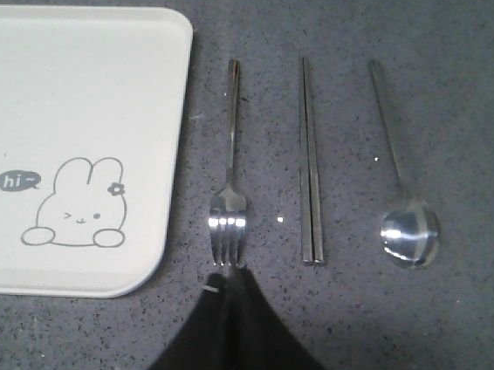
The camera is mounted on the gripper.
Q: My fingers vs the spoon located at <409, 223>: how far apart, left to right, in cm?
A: 11.9 centimeters right
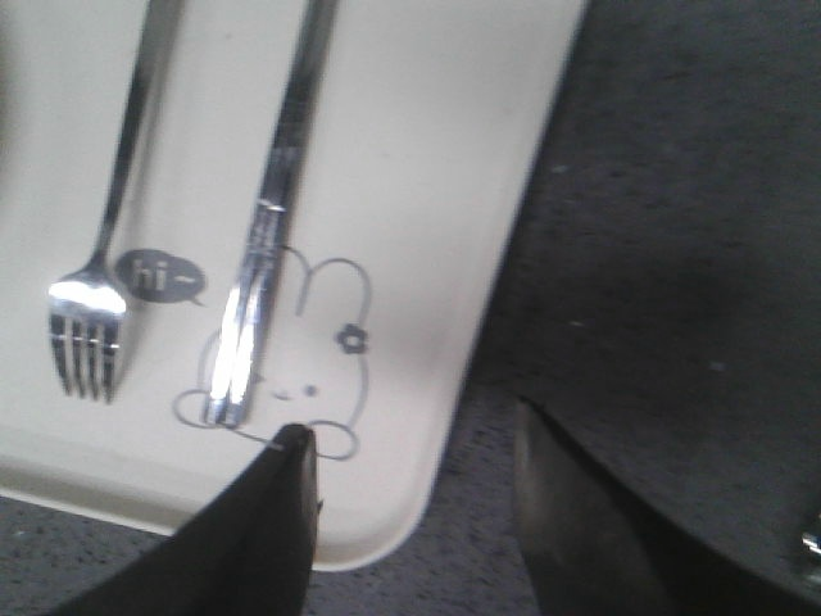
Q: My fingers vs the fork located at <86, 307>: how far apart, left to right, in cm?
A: 11.5 centimeters left
